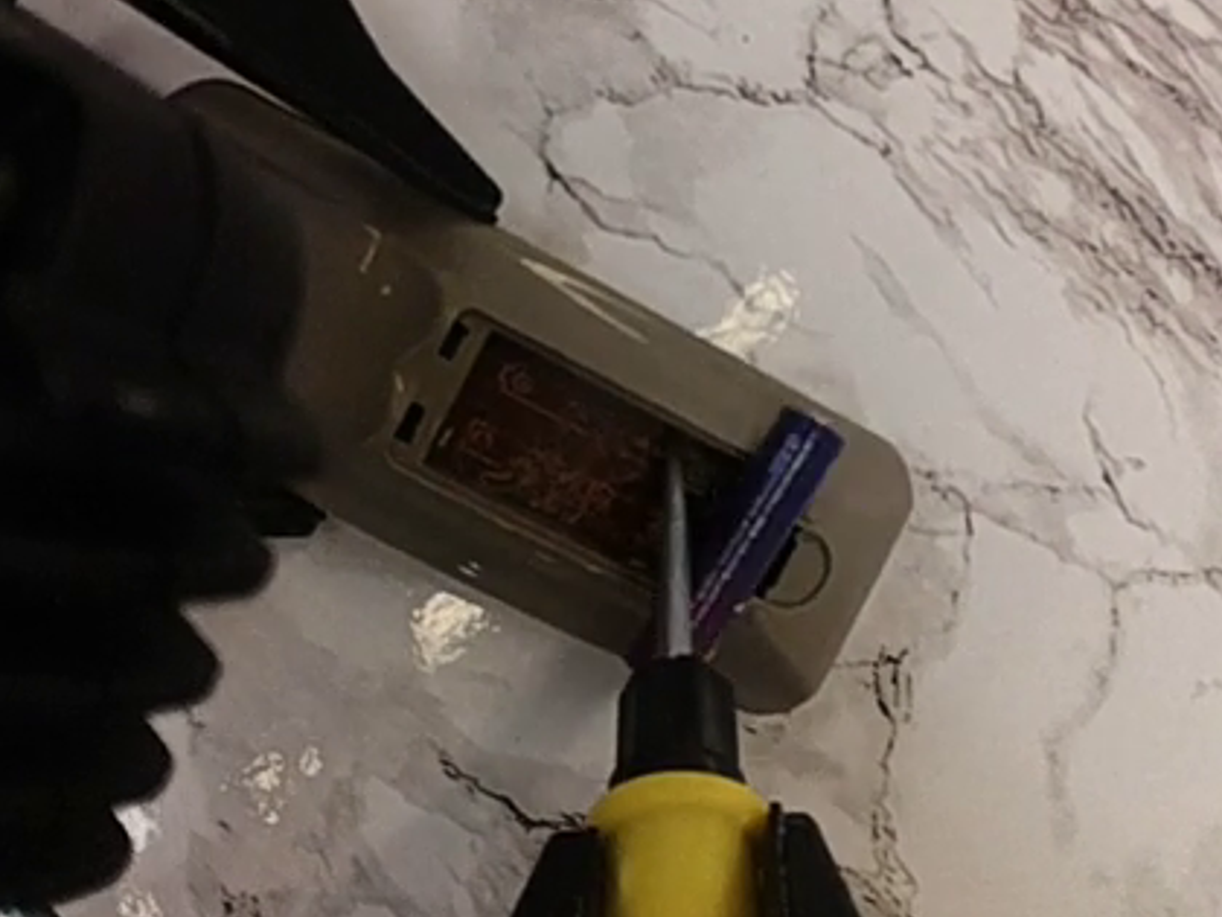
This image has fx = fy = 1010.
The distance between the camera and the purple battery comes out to 5.4 in.
